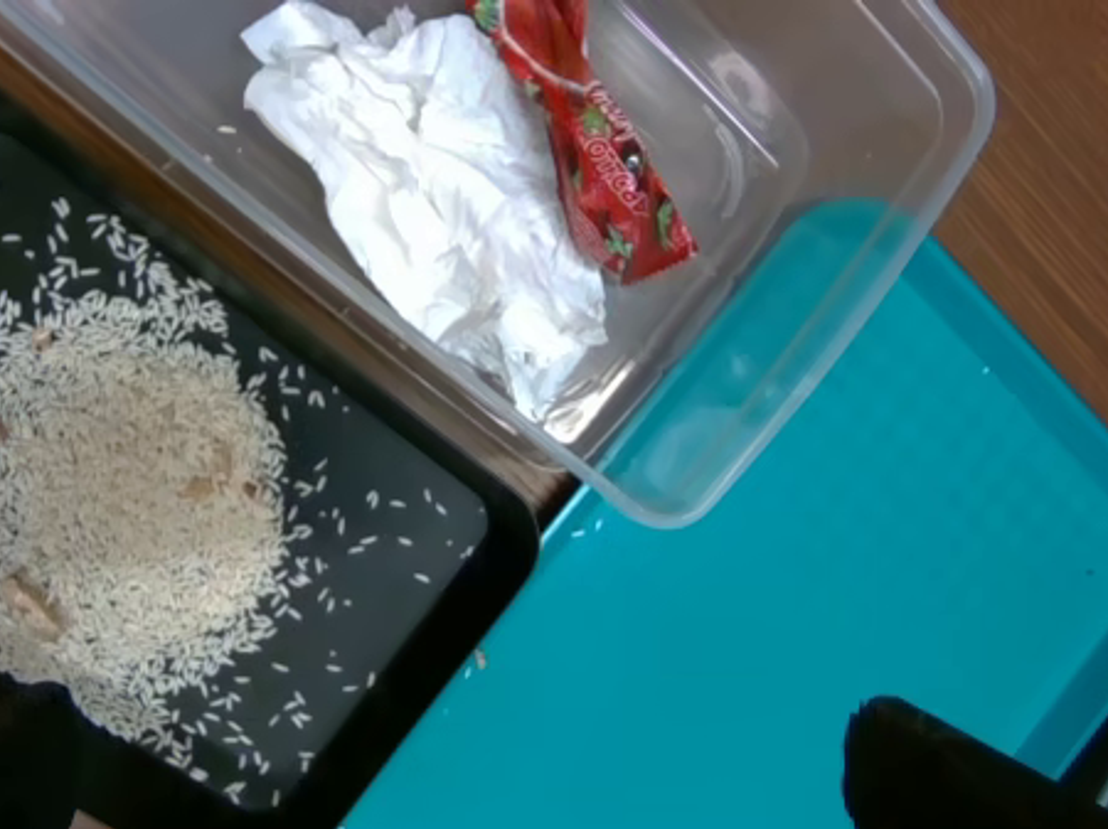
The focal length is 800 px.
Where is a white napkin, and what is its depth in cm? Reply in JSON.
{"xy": [397, 109], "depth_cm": 28.5}
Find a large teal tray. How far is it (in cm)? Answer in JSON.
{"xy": [939, 562], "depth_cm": 39.3}
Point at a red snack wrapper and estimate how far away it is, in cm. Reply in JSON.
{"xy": [626, 225], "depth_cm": 29.1}
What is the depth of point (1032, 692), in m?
0.414
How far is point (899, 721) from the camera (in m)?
0.085
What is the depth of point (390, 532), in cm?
33.5
